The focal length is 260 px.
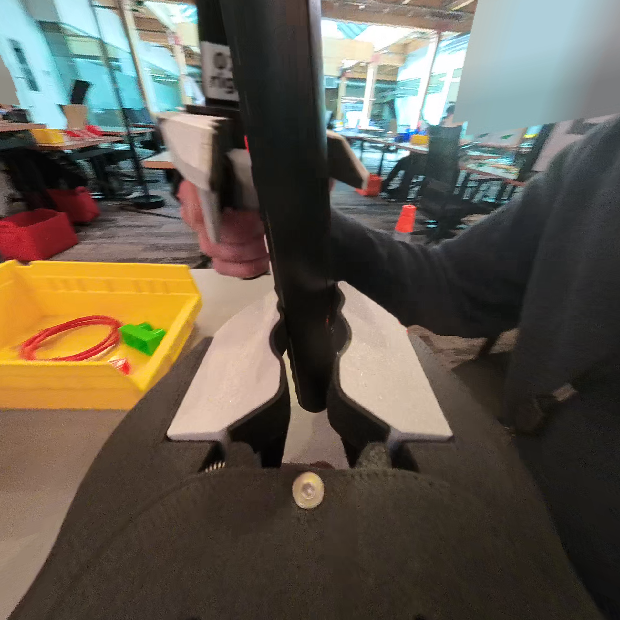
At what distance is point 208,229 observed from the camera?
128mm

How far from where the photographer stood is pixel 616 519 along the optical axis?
0.173 meters

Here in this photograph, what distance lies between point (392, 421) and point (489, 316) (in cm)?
36.2

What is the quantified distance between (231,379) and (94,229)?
11.300ft

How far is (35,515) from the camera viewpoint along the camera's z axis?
0.243 m

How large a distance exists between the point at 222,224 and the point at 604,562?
1.134 feet

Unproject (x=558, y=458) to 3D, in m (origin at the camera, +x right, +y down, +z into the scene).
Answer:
(0.202, 0.121, 0.212)

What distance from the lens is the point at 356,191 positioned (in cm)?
443.1

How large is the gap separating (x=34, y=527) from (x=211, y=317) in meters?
0.318

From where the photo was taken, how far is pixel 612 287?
203 millimetres

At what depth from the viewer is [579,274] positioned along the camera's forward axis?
0.227 meters

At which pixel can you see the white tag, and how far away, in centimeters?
(220, 72), 18.0 centimeters

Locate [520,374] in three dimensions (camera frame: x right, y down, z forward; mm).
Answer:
(214, 66, 265)

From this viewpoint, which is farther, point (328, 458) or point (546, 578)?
point (328, 458)

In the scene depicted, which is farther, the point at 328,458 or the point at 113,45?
the point at 113,45

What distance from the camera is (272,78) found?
0.063m

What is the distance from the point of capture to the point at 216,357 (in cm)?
8.3

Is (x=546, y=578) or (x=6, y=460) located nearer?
(x=546, y=578)

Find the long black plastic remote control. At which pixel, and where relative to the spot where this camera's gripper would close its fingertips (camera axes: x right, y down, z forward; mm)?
[295, 201], offset (-5, -23, -62)
